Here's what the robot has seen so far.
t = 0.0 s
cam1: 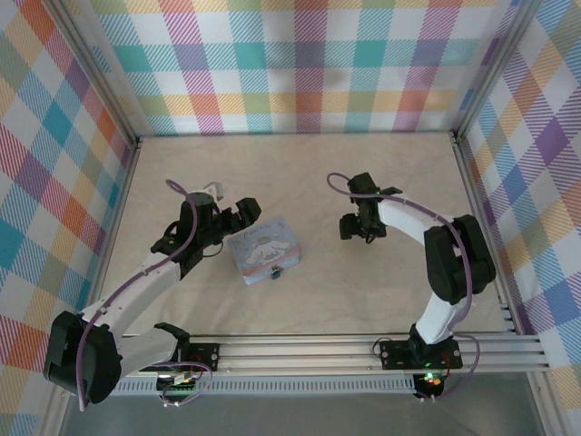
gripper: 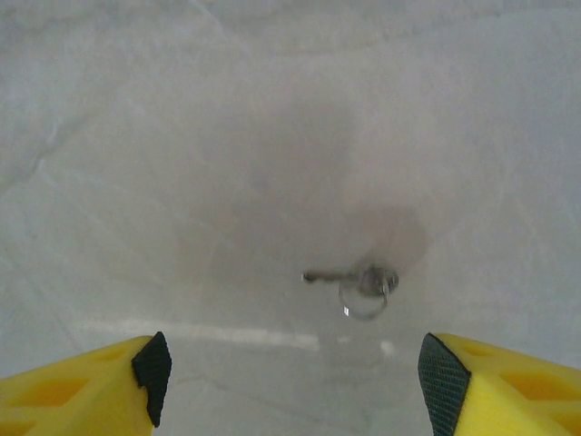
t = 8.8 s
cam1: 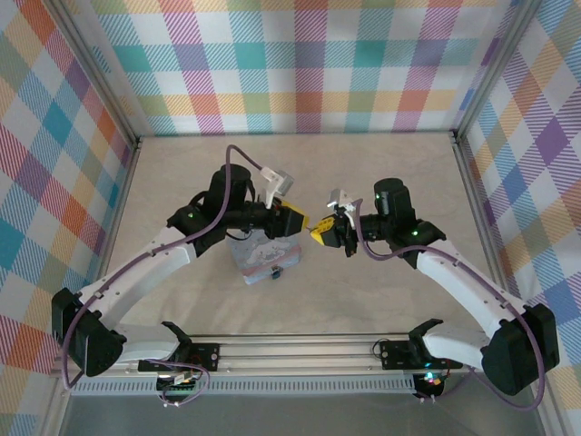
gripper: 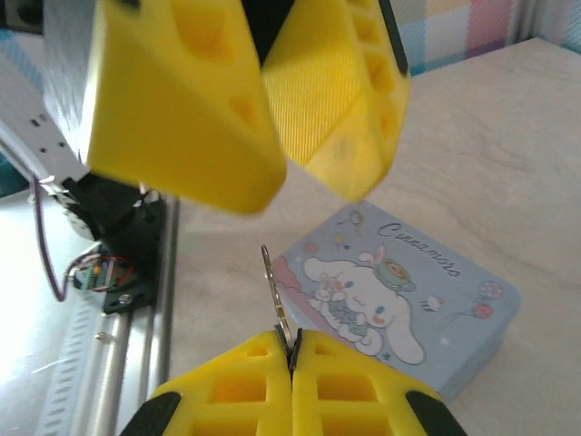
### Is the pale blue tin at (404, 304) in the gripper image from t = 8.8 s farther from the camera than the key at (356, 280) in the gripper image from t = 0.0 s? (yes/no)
yes

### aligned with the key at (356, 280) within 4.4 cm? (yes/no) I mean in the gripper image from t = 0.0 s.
yes

